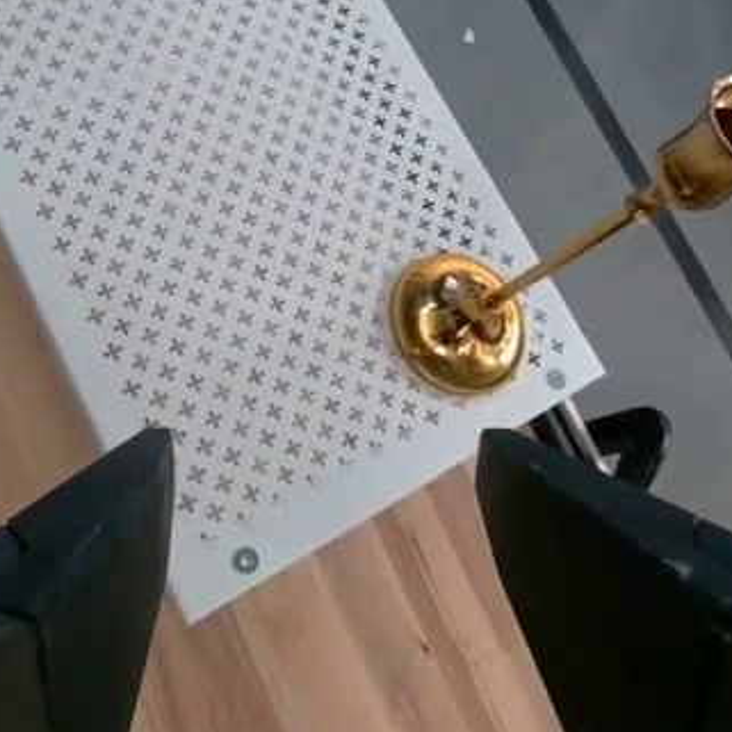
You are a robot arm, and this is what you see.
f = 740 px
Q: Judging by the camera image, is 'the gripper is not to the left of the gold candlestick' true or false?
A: False.
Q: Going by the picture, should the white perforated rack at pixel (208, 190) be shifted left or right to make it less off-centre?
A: Right.
